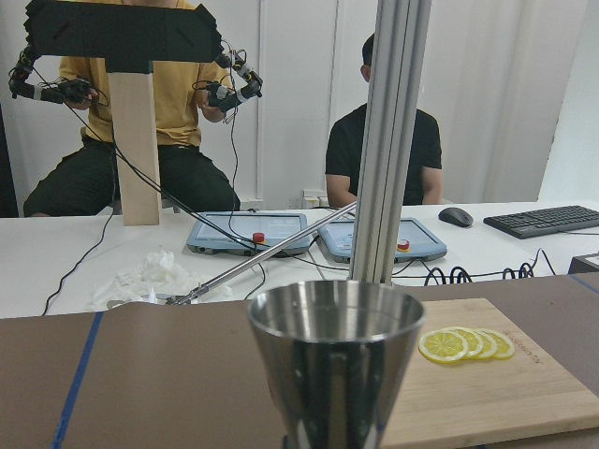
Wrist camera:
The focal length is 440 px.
For the log: distance between the spot at pixel (x=474, y=164) and the spot at pixel (x=53, y=340) (centimetres)? roughly 257 centimetres
Which one is farther, camera-wise: the spot at pixel (x=409, y=401) or the spot at pixel (x=155, y=148)? the spot at pixel (x=155, y=148)
Seen from the camera, which is farther off, the spot at pixel (x=162, y=318) or the spot at pixel (x=326, y=60)? the spot at pixel (x=326, y=60)
Distance from camera: which is greater, the spot at pixel (x=409, y=239) or the spot at pixel (x=53, y=340)? the spot at pixel (x=409, y=239)
From this vantage point, how far off is the spot at pixel (x=474, y=164) (centimetres)? roughly 266 centimetres
Length of the straight line joining the spot at pixel (x=409, y=401) and the spot at pixel (x=409, y=239) (centimetres)? roughly 69 centimetres
